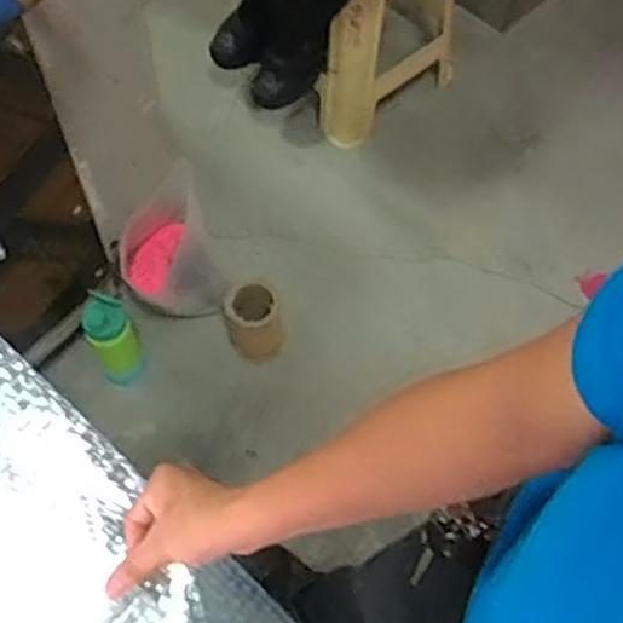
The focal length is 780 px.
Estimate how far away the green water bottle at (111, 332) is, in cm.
130.4
